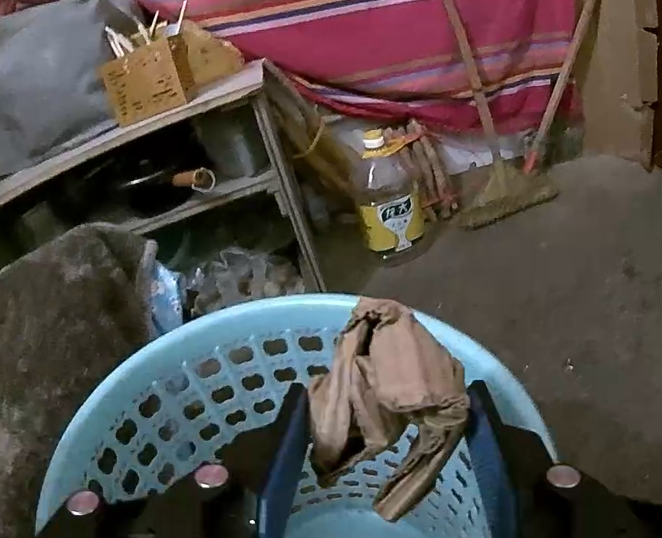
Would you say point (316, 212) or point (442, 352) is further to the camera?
point (316, 212)

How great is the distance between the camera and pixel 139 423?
249 millimetres

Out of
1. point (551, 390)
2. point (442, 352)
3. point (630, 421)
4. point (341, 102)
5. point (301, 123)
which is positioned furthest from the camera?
point (341, 102)

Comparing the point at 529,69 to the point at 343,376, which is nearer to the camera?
the point at 343,376

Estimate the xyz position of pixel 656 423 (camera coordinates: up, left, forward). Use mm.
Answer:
(-271, -554, 585)

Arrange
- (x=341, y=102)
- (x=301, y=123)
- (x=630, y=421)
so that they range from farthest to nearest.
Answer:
(x=341, y=102) > (x=301, y=123) > (x=630, y=421)

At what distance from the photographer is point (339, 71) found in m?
1.10

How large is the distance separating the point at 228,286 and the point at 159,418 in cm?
79.8

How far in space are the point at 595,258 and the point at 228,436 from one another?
983mm

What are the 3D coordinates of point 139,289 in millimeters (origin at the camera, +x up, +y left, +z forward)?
(-22, 223, 485)

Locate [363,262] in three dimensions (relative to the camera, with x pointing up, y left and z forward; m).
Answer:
(0.017, -0.084, 1.165)

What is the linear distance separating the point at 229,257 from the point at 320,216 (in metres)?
0.32

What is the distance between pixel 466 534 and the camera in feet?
0.83

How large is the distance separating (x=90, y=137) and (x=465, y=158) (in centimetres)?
103.3

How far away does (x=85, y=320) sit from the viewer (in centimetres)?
35.4

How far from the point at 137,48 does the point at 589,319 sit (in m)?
1.04

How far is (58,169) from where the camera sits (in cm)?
73.3

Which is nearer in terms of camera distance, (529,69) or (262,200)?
(262,200)

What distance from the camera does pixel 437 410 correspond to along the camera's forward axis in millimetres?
103

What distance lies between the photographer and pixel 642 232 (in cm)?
97.9

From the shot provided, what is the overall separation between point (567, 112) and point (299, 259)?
3.236ft

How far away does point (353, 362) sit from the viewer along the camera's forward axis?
11.4 cm

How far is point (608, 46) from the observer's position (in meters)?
1.11
